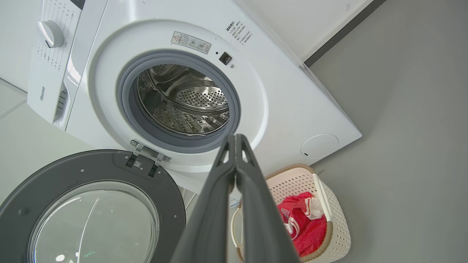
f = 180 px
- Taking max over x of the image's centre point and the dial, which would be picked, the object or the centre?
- The centre
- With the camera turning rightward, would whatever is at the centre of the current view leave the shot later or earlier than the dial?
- Later
